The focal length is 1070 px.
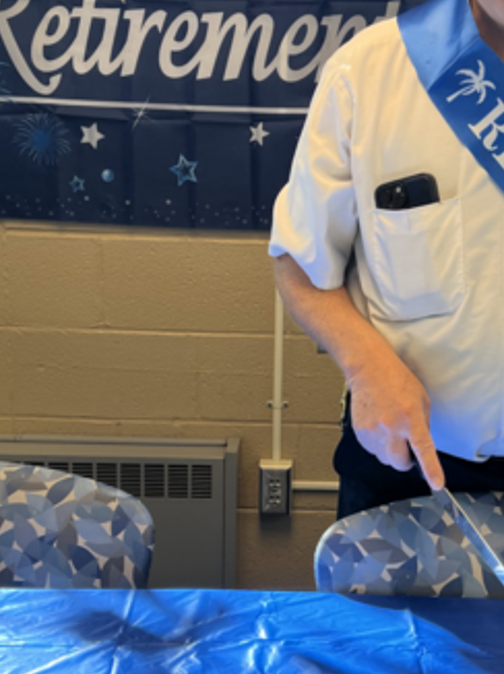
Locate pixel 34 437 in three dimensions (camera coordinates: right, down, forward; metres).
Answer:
(-0.52, 0.24, 2.62)

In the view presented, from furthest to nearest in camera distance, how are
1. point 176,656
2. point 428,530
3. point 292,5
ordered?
1. point 292,5
2. point 428,530
3. point 176,656

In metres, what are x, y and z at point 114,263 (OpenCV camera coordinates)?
(-0.32, -0.17, 2.57)

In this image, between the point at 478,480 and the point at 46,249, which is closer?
the point at 478,480

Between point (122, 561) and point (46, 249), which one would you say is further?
point (46, 249)

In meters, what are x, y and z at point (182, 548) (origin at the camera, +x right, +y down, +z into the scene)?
(-0.16, 0.51, 2.56)

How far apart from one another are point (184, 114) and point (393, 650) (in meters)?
1.58

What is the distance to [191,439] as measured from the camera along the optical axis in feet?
8.57

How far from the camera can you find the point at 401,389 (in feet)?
4.43

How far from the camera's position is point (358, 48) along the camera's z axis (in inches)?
62.4

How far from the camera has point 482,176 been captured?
148 cm

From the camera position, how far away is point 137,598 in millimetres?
1332

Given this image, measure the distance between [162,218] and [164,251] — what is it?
3.1 inches

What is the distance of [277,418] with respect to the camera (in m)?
2.59

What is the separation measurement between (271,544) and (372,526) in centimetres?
120

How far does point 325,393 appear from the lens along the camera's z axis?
2.58 meters

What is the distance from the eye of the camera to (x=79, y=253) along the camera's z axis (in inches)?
101

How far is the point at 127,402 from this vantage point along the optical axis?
263 cm

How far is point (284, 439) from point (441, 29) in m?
1.28

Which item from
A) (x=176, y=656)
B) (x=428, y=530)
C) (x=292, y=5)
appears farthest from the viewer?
(x=292, y=5)

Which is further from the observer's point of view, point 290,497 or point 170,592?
point 290,497

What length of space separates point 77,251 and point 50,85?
376 mm

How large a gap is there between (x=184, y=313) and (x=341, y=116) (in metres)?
1.10
